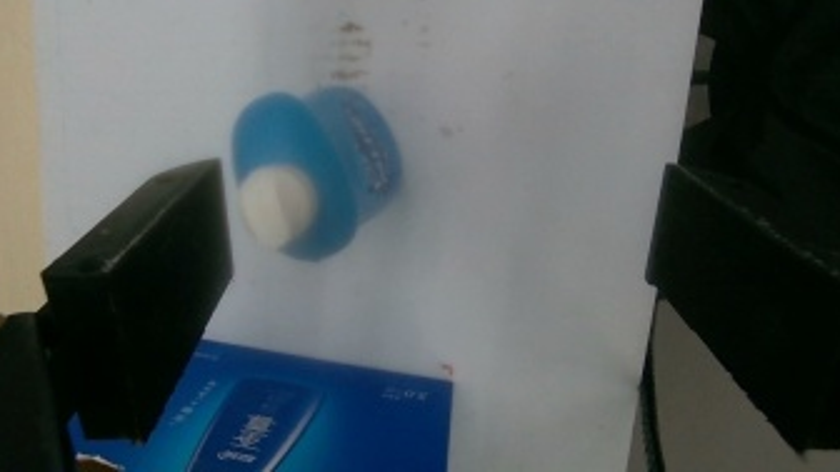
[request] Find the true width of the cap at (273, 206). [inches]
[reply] 1.2
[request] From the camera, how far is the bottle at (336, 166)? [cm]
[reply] 25.4
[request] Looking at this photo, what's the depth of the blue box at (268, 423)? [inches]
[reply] 14.2
